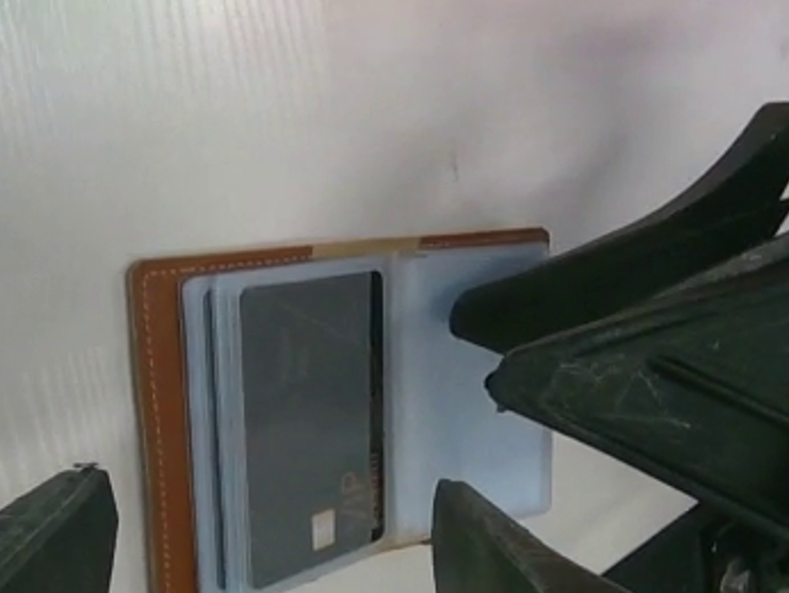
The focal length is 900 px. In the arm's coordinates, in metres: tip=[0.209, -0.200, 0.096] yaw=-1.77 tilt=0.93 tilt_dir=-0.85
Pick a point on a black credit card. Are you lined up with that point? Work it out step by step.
Black credit card: at (311, 429)
Where the gripper would land, going straight down: (53, 400)
Error right in the picture ≈ 0.074 m
Error up in the picture ≈ -0.016 m
Picture right, in the arm's axes = (cos(yaw), sin(yaw)) = (cos(-1.77), sin(-1.77)) = (-0.198, -0.980)
Picture up, in the arm's axes = (-sin(yaw), cos(yaw)) = (0.980, -0.198)
Move = error right × picture right + error up × picture up = 0.074 × (-0.198, -0.980) + (-0.016) × (0.980, -0.198) = (-0.030, -0.069) m
Goal = tip + move = (0.209, -0.200) + (-0.030, -0.069) = (0.179, -0.269) m
Length of the move = √((-0.030)² + (-0.069)²) = 0.075 m
Lined up (within 0.02 m)? 0.075 ≥ 0.02, so no
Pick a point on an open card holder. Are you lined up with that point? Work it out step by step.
Open card holder: at (163, 523)
Where the gripper would land, going straight down: (53, 400)
Error right in the picture ≈ 0.028 m
Error up in the picture ≈ -0.035 m
Picture right, in the arm's axes = (cos(yaw), sin(yaw)) = (cos(-1.77), sin(-1.77)) = (-0.198, -0.980)
Picture up, in the arm's axes = (-sin(yaw), cos(yaw)) = (0.980, -0.198)
Move = error right × picture right + error up × picture up = 0.028 × (-0.198, -0.980) + (-0.035) × (0.980, -0.198) = (-0.040, -0.021) m
Goal = tip + move = (0.209, -0.200) + (-0.040, -0.021) = (0.169, -0.221) m
Length of the move = √((-0.040)² + (-0.021)²) = 0.045 m
Lined up (within 0.02 m)? 0.045 ≥ 0.02, so no
